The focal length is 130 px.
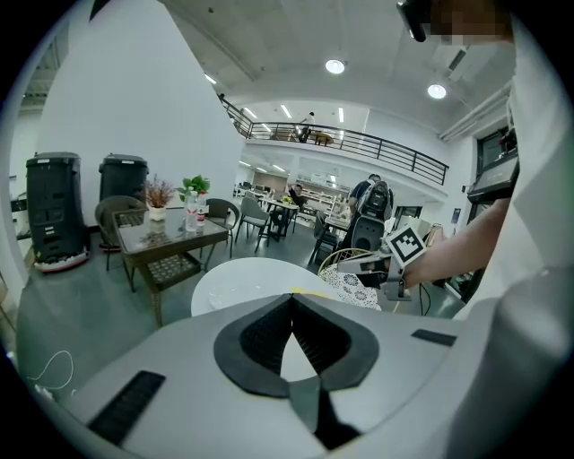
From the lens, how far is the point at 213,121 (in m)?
2.092

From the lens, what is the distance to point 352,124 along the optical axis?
470.1 centimetres

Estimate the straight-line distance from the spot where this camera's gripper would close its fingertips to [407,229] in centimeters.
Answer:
25.0

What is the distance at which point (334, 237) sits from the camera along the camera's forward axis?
2476mm

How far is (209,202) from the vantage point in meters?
1.718

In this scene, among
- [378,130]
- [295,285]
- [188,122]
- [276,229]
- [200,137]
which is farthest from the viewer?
[378,130]

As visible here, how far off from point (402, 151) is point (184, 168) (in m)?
5.981

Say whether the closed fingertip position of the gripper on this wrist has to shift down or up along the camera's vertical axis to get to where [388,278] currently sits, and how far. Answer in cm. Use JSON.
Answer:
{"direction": "down", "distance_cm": 4.9}

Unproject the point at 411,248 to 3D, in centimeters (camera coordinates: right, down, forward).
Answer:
(23.3, 4.0, 20.4)

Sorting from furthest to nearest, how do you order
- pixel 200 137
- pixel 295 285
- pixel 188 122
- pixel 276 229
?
pixel 276 229
pixel 200 137
pixel 188 122
pixel 295 285

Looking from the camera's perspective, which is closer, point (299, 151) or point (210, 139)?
point (210, 139)

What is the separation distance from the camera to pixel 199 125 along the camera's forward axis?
1886mm

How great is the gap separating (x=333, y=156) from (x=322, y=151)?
371mm

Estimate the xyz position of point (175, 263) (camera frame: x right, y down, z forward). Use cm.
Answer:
(-85.7, 26.7, 83.0)

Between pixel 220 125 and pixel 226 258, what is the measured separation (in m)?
2.747

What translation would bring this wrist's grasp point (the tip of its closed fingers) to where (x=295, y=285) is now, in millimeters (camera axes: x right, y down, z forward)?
(18, 171, 391)

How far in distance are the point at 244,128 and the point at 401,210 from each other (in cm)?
803.9

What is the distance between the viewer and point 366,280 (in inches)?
11.24

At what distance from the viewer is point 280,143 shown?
172.52 inches

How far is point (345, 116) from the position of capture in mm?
4448

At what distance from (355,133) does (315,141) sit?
1.437 meters

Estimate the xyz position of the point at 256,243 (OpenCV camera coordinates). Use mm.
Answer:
(-585, 278, 2364)

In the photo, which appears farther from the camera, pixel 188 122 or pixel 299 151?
pixel 299 151

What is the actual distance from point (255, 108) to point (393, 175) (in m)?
6.794

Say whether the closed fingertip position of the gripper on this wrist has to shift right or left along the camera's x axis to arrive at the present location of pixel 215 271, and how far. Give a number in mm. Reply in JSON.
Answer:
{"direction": "left", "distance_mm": 274}

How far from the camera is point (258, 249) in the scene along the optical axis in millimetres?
2170

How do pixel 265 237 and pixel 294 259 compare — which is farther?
pixel 265 237
